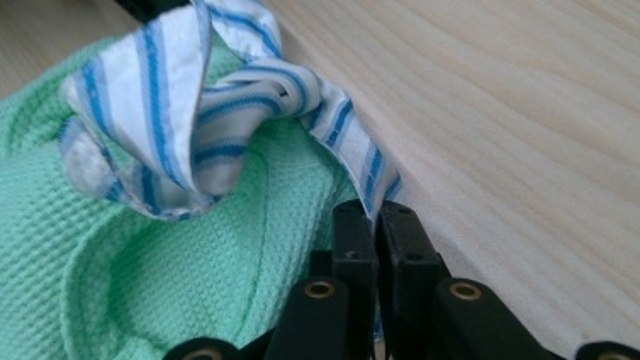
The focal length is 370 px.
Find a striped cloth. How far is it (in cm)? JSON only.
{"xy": [155, 136], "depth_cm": 7.5}
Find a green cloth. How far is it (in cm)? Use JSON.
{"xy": [107, 284], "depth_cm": 9.3}
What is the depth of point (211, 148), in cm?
8.6
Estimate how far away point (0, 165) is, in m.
0.11
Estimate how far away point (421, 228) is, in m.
0.08
